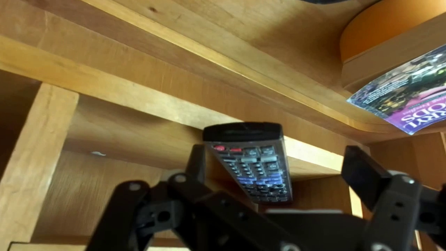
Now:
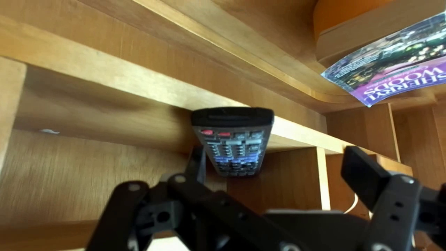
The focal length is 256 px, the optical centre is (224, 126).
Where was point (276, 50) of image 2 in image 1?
[307, 80]
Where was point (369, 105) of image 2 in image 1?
[411, 133]
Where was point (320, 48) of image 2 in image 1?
[344, 75]
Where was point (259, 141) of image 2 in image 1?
[274, 158]
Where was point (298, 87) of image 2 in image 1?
[334, 116]
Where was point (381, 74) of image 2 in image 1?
[416, 99]
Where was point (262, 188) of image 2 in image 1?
hidden
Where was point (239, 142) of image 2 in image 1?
[254, 159]
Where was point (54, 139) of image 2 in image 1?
[102, 161]
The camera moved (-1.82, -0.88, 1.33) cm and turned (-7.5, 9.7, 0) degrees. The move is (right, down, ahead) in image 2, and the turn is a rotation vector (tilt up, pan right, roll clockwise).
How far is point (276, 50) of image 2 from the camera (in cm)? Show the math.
Match in image 1: (307, 80)
Lens distortion: small
With the camera's turn undone = (307, 80) rotated by (7.5, -9.7, 0) degrees = (263, 47)
Parallax in x = 263 - 276 = -13 px
Pixels from centre = 263 - 224 = 39 px
Depth = (focal length * move right - pixels from centre * move ahead) / parallax = (256 * (-1.82) - 39 * 1.33) / (-13) = (-465.92 - 51.87) / (-13) = -517.79 / (-13) = 39.8 cm
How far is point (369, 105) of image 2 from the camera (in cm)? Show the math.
Match in image 1: (411, 133)
Lens distortion: small
With the camera's turn undone = (411, 133) rotated by (7.5, -9.7, 0) degrees = (352, 100)
Parallax in x = 352 - 369 = -17 px
Pixels from centre = 352 - 224 = 128 px
Depth = (focal length * move right - pixels from centre * move ahead) / parallax = (256 * (-1.82) - 128 * 1.33) / (-17) = (-465.92 - 170.24) / (-17) = -636.16 / (-17) = 37.4 cm
